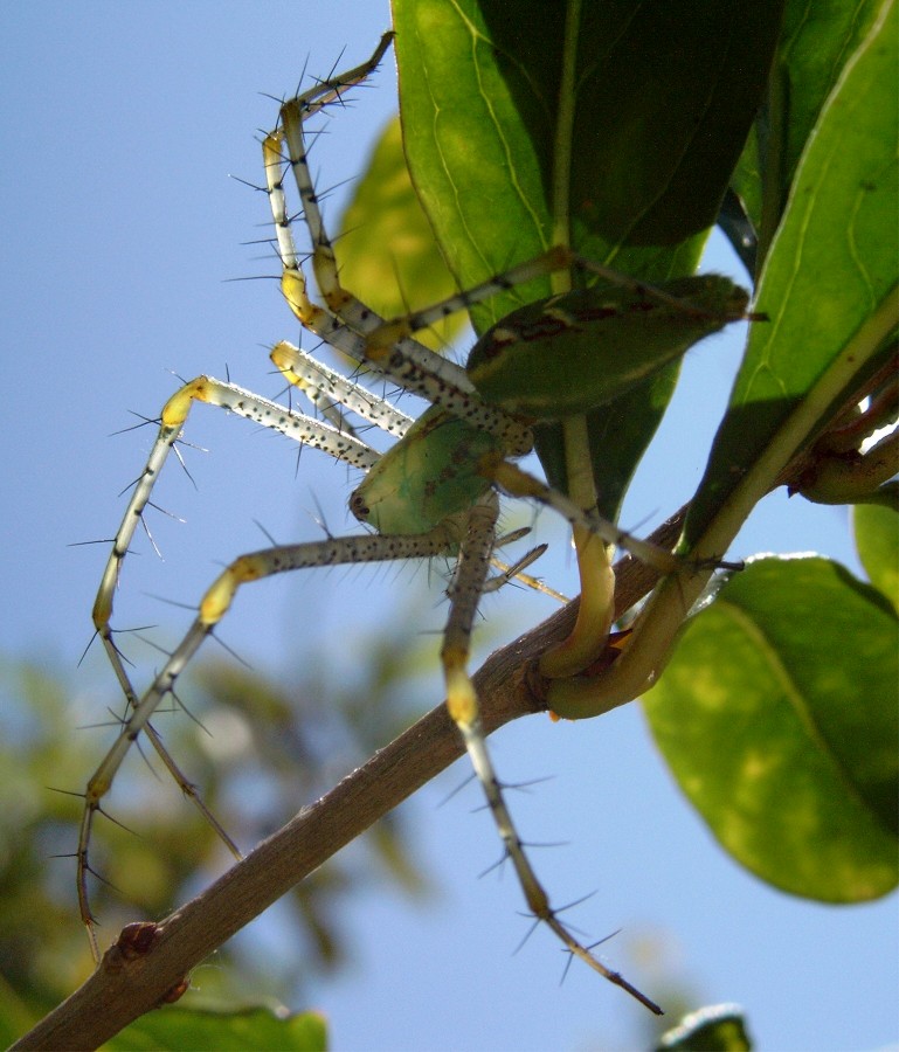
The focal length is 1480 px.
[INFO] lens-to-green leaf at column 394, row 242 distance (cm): 9
